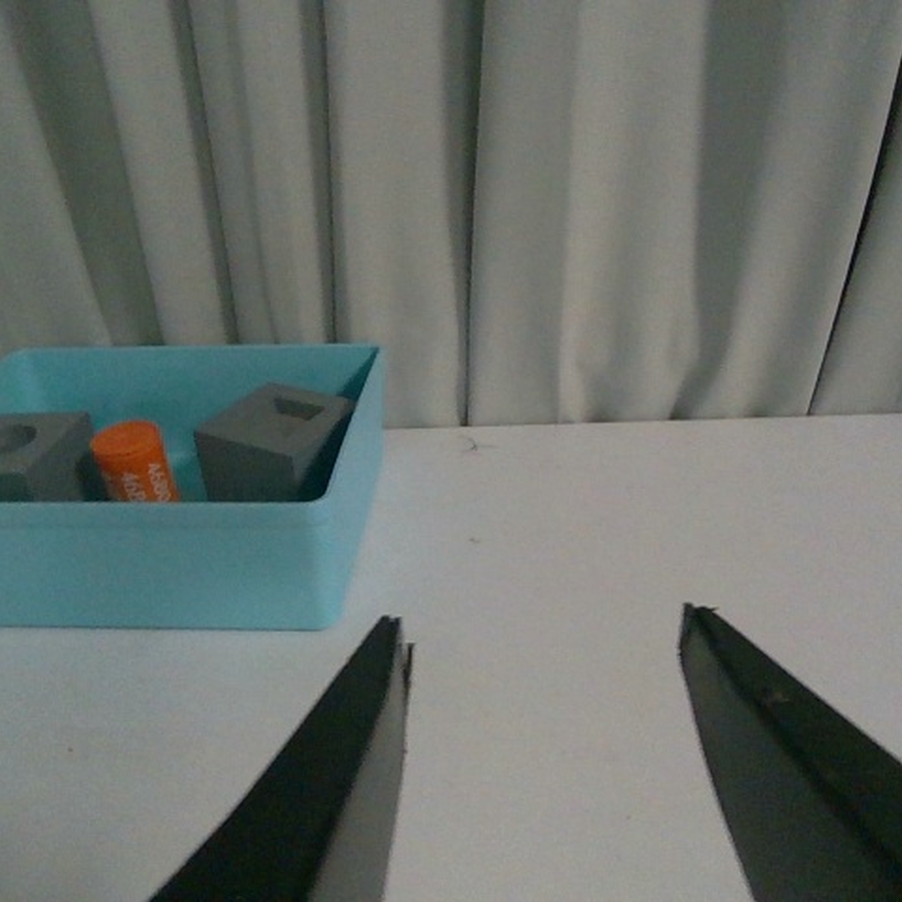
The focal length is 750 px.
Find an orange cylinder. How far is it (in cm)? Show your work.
Position in the image: (130, 450)
Endpoints: (103, 475), (166, 456)
Size in pixels = sqrt((166 - 103)**2 + (475 - 456)**2) = 66 px
True size ~ 4.3 cm
Distance from the camera = focal length * true size / size in pixels = 750 * 4.3 / 66 = 48.9 cm
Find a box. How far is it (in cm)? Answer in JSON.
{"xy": [209, 564], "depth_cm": 44.2}
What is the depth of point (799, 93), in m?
0.535
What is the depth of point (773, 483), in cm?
61.3
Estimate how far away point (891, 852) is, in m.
0.060
